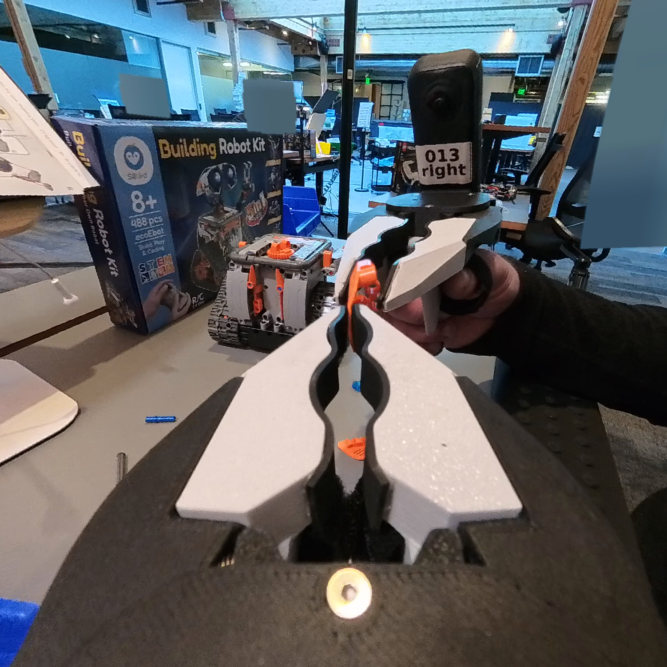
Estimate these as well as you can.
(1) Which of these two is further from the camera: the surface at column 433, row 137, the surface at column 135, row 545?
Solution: The surface at column 433, row 137
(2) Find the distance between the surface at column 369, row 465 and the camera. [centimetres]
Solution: 7.1 cm
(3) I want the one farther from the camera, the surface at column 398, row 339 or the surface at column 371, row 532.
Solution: The surface at column 371, row 532
